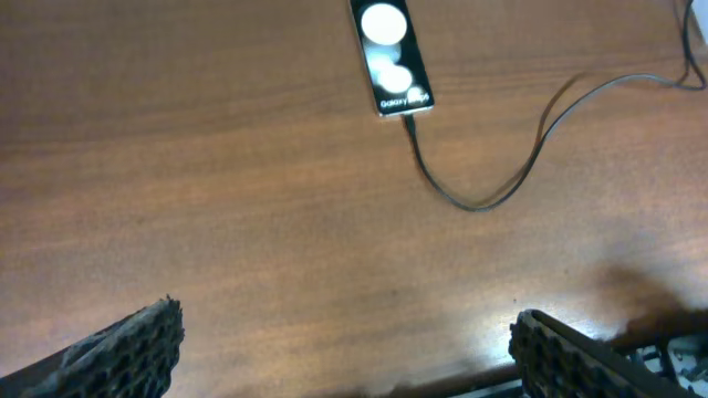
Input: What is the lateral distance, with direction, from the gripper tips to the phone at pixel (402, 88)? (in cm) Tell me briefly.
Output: 5.6 cm right.
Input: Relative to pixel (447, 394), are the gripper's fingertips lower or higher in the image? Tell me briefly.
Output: The gripper's fingertips are higher in the image.
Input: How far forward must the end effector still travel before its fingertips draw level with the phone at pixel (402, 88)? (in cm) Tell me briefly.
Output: The phone at pixel (402, 88): 37.1 cm.
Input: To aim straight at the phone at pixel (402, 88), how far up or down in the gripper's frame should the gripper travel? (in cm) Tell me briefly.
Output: 0.3 cm up in the wrist view.
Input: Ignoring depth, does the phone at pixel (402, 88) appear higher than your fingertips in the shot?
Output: Yes.
